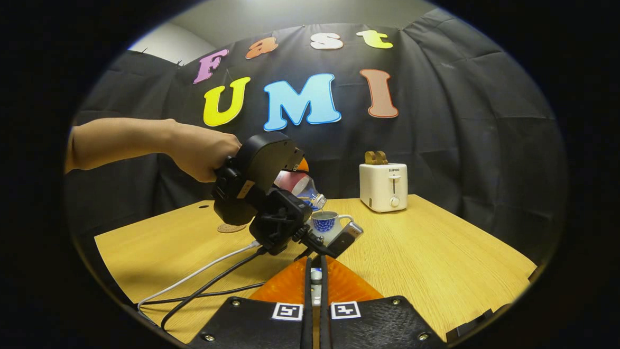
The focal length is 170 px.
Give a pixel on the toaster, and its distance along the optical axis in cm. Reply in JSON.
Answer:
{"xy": [383, 186], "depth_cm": 46.5}

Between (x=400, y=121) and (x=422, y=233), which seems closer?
(x=422, y=233)

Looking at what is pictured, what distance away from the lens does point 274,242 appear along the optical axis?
6.93 inches

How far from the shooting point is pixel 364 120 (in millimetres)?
675

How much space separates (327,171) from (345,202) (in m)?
0.168

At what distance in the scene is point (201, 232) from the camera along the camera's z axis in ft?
1.269

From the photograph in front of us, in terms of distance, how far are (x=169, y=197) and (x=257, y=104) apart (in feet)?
2.392

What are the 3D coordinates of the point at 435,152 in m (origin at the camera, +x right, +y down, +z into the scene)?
(0.569, -0.127, 0.608)

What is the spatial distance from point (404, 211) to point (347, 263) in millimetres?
334

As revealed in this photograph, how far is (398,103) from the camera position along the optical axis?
0.655m

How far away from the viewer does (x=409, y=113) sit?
65.1cm

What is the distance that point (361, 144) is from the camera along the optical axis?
68.6cm

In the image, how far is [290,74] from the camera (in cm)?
70.5

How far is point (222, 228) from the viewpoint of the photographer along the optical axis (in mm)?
425

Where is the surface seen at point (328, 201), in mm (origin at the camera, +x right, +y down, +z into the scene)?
(78, 128, 704)

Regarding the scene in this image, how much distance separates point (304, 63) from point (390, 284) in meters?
0.994

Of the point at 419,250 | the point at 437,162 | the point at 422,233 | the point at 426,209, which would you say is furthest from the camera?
the point at 437,162

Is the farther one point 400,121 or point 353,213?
point 400,121
